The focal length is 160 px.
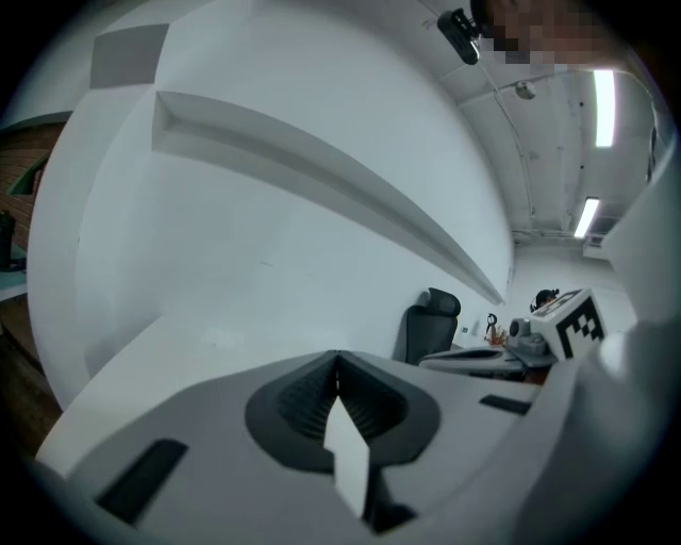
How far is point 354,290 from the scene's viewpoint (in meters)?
0.743

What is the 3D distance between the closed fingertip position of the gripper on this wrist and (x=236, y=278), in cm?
53.9

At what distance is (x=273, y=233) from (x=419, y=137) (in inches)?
34.96

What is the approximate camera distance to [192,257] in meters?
0.422

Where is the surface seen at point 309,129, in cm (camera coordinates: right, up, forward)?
(-9.8, 45.2, 40.3)

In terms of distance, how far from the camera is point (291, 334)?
61.7 centimetres

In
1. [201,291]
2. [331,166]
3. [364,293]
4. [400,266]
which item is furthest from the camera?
[400,266]

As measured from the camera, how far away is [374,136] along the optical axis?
1.706 feet

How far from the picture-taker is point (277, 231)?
0.552m

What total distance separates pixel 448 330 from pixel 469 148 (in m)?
1.646

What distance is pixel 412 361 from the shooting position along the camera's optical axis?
0.877 m

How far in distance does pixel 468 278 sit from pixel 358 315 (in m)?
1.464

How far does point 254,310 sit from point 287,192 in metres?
0.457

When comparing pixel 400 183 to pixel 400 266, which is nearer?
pixel 400 183

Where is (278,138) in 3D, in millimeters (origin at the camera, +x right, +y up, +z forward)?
(-217, 471, 448)

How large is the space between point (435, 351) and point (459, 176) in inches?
49.43

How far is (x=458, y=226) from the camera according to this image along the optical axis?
2.952 feet

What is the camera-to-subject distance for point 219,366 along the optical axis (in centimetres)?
32.5

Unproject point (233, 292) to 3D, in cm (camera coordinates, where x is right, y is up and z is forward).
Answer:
(-37.4, -7.0, 50.2)

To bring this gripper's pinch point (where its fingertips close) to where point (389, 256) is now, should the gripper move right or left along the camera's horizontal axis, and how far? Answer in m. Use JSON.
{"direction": "right", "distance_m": 0.257}

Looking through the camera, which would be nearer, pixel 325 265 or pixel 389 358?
pixel 325 265

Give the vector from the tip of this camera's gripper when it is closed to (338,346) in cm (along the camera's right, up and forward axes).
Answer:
(-1.4, -30.7, 62.7)

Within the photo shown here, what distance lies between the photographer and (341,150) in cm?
46.4

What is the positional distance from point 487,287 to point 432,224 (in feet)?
6.730

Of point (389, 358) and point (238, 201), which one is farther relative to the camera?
point (389, 358)

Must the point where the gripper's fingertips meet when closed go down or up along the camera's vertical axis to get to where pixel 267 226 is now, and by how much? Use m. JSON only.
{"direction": "up", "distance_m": 0.219}

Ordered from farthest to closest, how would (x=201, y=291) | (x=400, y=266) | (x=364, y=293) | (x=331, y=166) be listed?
(x=400, y=266)
(x=364, y=293)
(x=331, y=166)
(x=201, y=291)
